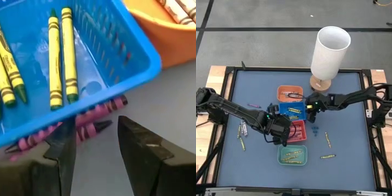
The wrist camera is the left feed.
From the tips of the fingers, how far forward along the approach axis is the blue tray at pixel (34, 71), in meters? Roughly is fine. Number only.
0.05
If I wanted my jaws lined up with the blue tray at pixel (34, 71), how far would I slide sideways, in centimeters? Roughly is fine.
left by 5
